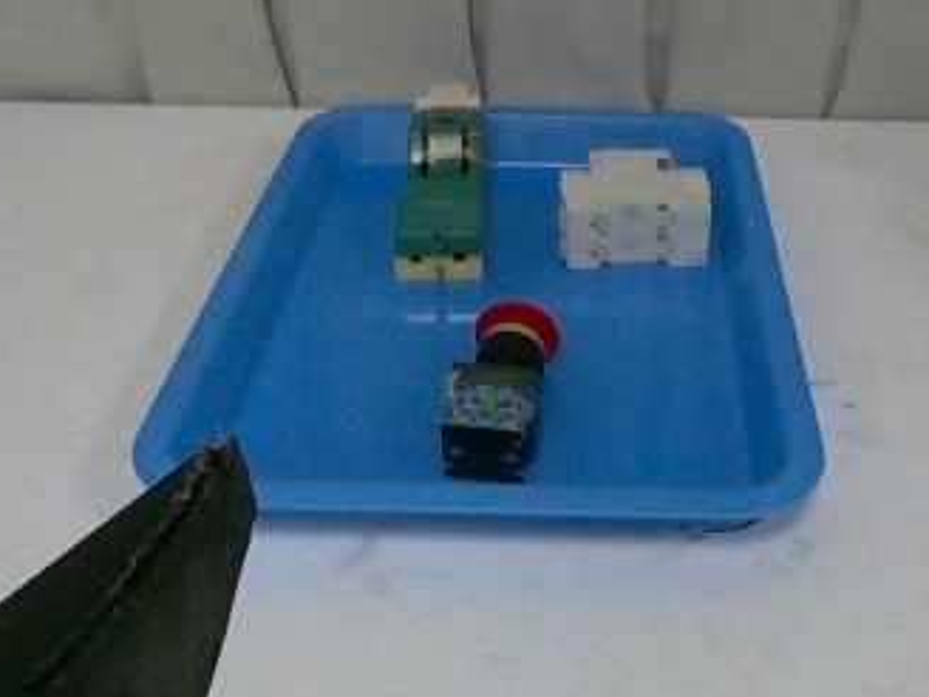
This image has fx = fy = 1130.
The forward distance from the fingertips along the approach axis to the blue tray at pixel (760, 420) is 11.7 in.
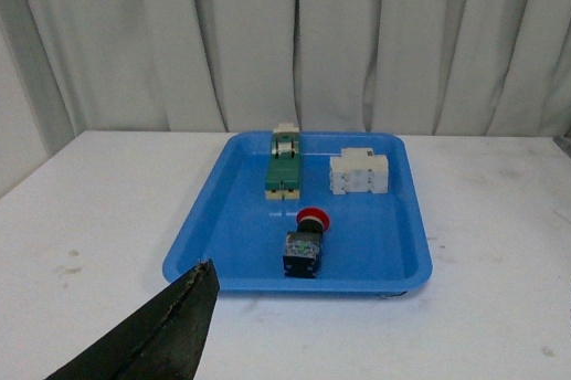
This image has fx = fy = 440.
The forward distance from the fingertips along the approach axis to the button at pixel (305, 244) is 11.3 in.
